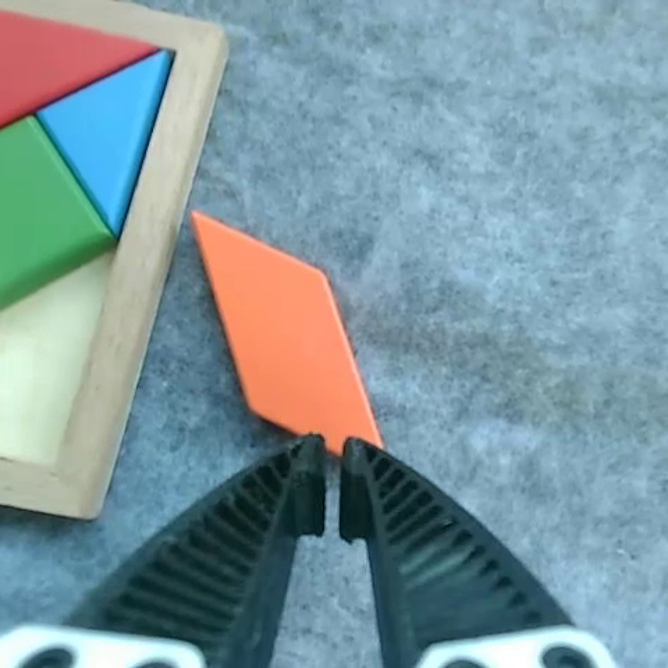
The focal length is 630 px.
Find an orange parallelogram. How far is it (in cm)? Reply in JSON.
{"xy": [290, 348], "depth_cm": 13.7}
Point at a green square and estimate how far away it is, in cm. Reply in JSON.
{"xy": [0, 215], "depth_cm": 14.0}
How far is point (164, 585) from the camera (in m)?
0.085
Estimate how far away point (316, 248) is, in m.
0.154
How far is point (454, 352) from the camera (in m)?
0.151
